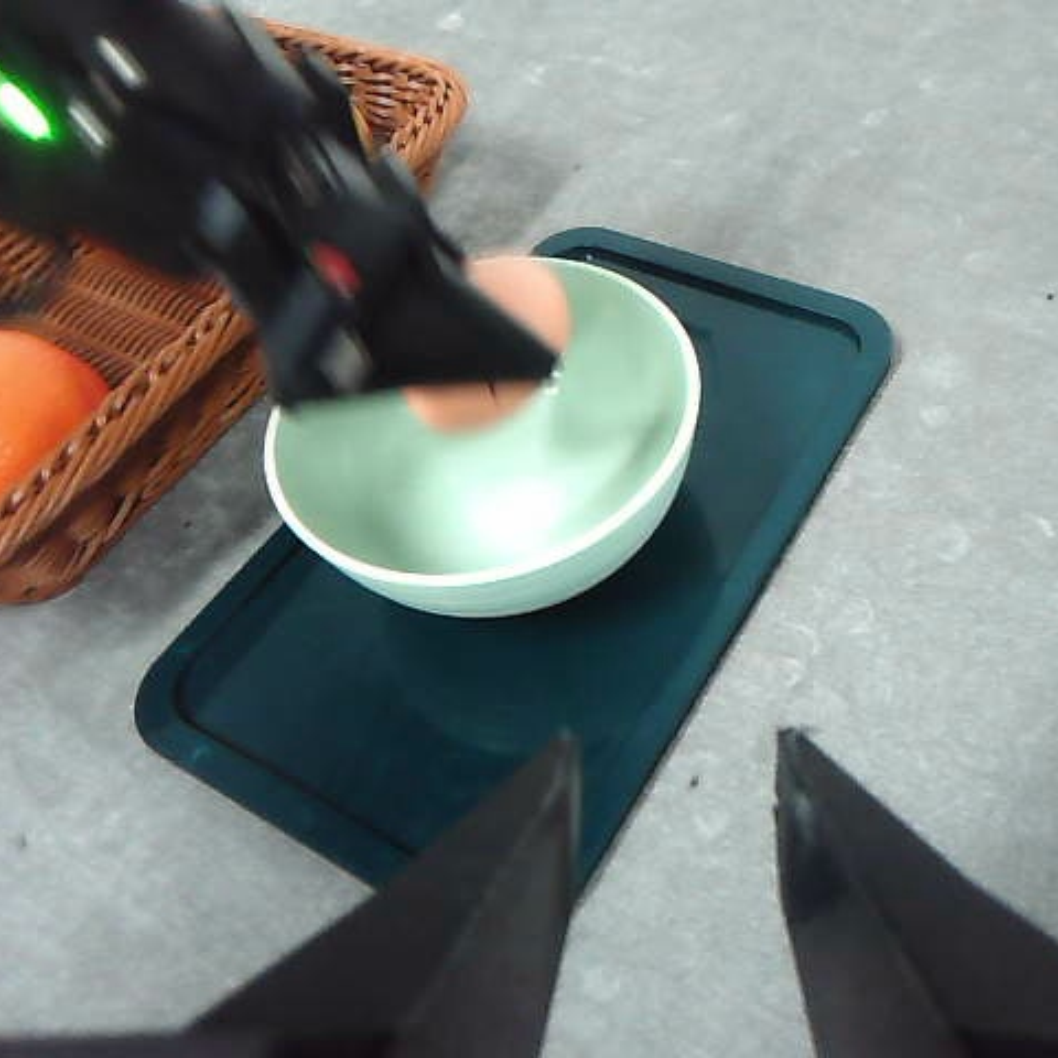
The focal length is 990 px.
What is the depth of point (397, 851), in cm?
28.6
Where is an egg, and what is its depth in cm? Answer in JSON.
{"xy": [519, 285], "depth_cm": 31.5}
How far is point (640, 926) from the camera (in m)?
0.273
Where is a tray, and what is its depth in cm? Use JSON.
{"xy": [349, 715], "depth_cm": 31.5}
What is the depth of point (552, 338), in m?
0.307
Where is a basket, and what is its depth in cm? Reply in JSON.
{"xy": [173, 347], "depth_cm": 33.3}
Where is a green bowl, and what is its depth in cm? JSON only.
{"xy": [501, 519], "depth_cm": 34.7}
